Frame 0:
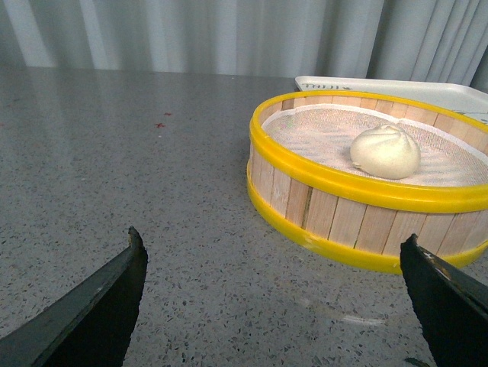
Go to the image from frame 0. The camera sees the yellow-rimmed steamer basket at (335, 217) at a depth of 199 millimeters.
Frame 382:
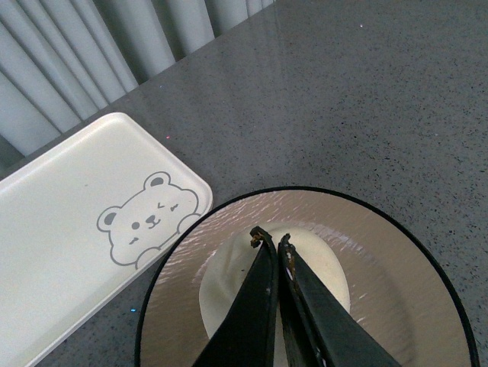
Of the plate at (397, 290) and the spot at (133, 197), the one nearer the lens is the plate at (397, 290).
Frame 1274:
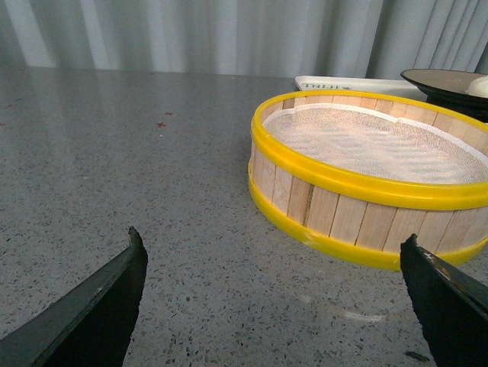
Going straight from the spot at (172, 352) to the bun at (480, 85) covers 486 millimeters.
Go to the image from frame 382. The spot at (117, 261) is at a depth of 315 millimeters.
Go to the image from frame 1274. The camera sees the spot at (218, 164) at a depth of 329 millimeters.
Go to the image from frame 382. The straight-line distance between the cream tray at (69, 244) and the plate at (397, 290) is 330 millimeters.
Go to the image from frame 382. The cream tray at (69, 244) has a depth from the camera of 341 millimeters.
